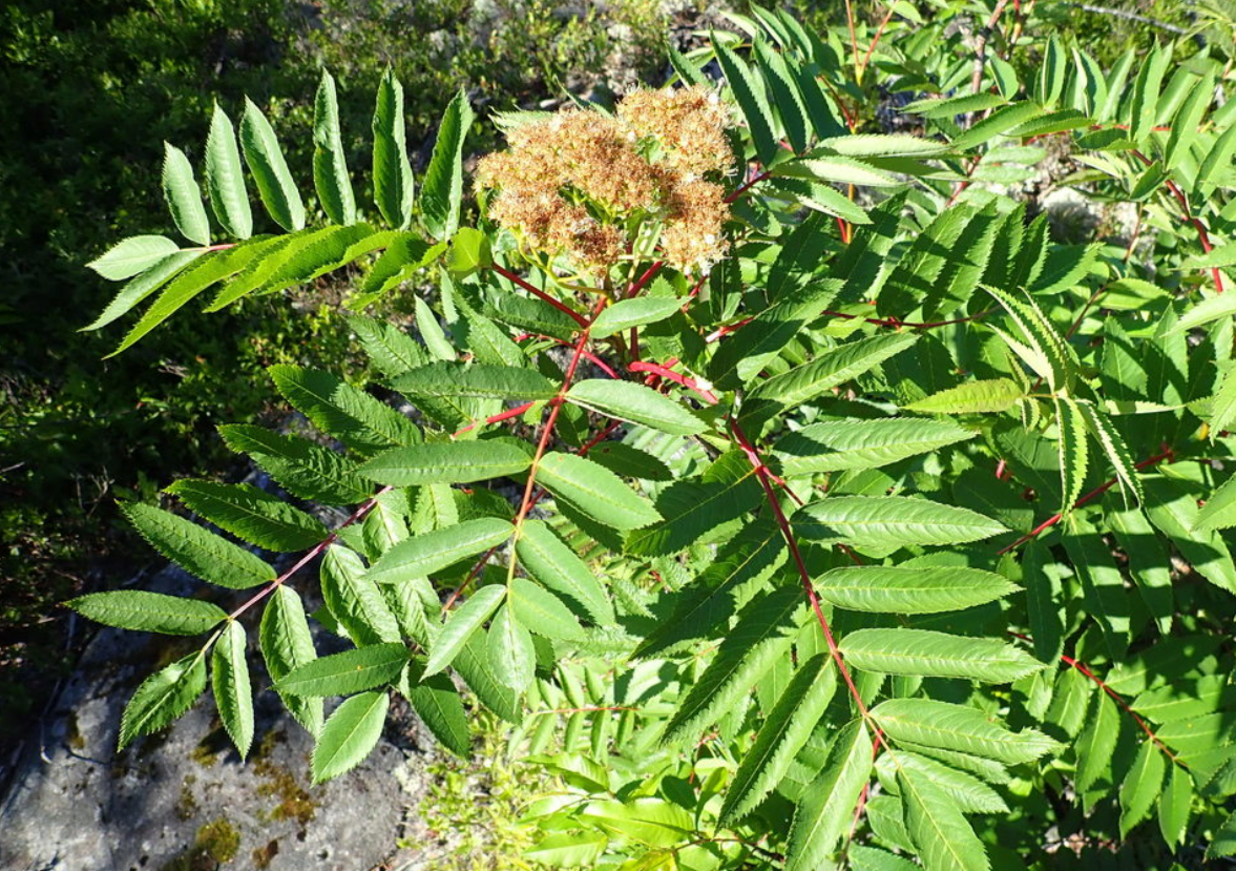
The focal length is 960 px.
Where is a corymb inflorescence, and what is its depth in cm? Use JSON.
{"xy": [619, 182], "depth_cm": 29.7}
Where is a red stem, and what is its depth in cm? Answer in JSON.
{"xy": [798, 564], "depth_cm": 28.7}
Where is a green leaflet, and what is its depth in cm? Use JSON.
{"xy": [892, 521], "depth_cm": 27.4}
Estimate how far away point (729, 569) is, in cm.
28.1
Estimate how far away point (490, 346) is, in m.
0.312
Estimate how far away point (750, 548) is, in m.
0.284
